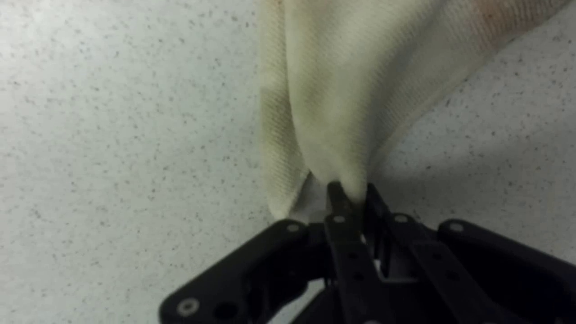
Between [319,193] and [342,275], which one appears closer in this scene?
[342,275]

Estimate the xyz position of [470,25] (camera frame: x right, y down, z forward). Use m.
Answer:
(0.080, -0.061, 0.146)

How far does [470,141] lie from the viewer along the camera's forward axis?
0.185m

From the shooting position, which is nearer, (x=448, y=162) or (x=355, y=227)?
(x=355, y=227)

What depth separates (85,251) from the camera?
0.644ft

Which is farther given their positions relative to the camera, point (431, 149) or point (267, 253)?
point (431, 149)

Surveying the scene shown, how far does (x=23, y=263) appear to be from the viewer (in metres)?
0.196

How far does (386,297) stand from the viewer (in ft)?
0.260

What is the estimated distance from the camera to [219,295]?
0.088m

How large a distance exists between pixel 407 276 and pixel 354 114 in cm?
7.3

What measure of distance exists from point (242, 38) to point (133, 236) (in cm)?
12.9

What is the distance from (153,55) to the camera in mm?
161

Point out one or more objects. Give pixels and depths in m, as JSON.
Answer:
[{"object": "layered towel", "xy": [342, 90], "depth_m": 0.149}]

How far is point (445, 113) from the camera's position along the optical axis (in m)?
0.178

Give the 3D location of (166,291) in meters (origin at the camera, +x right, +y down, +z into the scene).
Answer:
(-0.078, 0.081, 0.209)

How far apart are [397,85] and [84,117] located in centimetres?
15.6

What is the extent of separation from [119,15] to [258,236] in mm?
123

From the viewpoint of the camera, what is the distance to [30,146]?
6.81 inches
